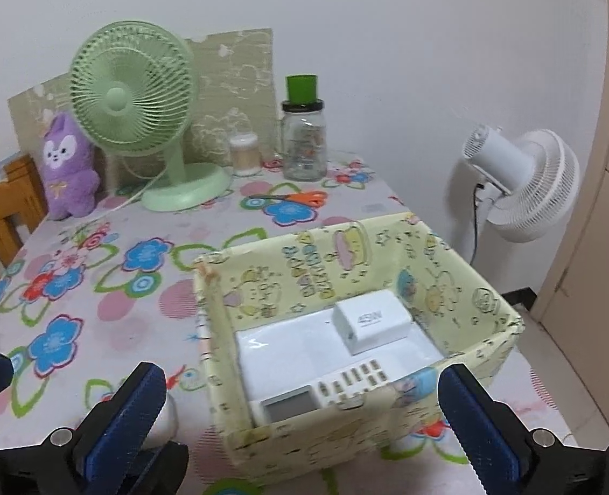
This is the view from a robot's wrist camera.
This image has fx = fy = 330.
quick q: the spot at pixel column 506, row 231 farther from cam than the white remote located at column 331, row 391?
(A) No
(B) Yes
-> (B)
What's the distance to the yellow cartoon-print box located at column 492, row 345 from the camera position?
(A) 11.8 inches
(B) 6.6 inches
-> (B)
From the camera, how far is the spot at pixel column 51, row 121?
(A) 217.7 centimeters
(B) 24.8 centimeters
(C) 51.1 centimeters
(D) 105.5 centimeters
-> (C)
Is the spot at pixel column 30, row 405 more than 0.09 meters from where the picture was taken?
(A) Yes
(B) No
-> (A)
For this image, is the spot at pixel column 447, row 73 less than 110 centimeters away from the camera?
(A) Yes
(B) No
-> (A)
